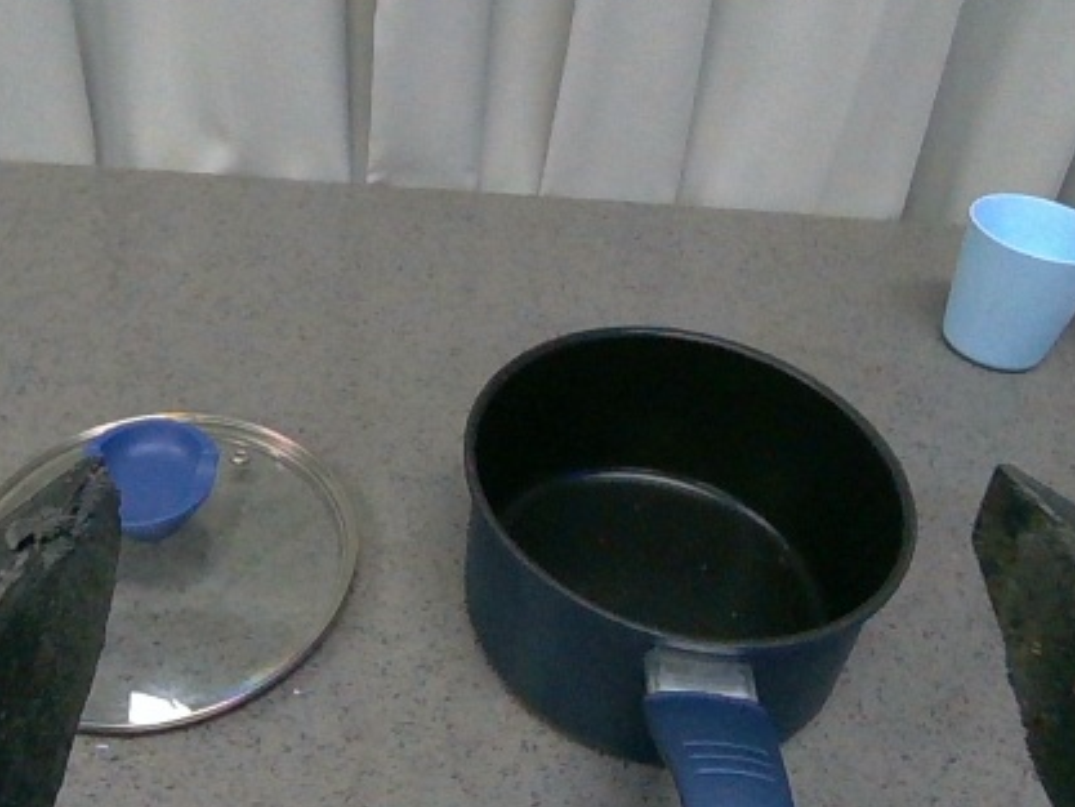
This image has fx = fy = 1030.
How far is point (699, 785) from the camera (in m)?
0.28
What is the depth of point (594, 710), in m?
0.36
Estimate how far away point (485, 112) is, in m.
0.71
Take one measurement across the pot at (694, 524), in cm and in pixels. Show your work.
True span ~ 13.5 cm
Opposite edges: (468, 554), (844, 661)
Span in the image = sqrt((844 - 468)**2 + (661 - 554)**2) = 391 px
